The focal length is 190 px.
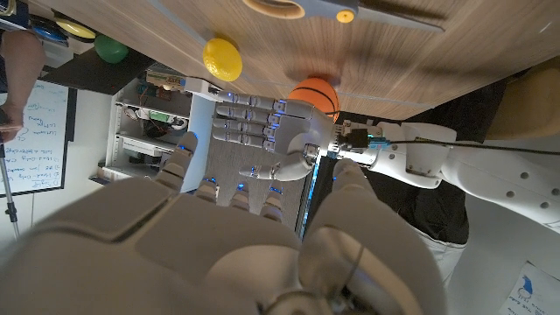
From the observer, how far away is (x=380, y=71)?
29.6cm

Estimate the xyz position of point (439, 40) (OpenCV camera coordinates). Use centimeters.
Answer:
(17.0, -11.7, 20.1)

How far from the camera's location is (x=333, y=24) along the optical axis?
21.7 centimetres

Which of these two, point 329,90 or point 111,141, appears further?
point 111,141

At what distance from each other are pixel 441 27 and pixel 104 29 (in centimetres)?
58.0

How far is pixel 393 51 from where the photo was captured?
0.237 m

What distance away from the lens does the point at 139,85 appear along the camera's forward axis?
2026 millimetres

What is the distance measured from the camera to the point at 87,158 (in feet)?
6.101

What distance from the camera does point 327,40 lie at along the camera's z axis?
250 mm

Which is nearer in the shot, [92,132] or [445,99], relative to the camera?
[445,99]

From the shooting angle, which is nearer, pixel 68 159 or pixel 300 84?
pixel 300 84

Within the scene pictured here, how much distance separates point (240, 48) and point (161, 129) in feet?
6.313

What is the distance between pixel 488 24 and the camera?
170mm

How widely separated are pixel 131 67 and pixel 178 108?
1.603 metres

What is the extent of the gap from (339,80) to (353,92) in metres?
0.060

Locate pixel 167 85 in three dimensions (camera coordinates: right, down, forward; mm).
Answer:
(-939, -616, 1678)

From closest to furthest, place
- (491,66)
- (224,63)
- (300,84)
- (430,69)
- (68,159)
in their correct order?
(491,66)
(430,69)
(224,63)
(300,84)
(68,159)

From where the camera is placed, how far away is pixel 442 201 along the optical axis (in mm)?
812

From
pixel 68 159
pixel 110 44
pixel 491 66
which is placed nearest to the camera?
pixel 491 66

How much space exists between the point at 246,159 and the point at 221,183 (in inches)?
10.63

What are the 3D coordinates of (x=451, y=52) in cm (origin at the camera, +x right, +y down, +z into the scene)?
(19.5, -11.2, 21.6)

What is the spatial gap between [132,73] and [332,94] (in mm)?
587

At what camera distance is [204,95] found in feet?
2.284
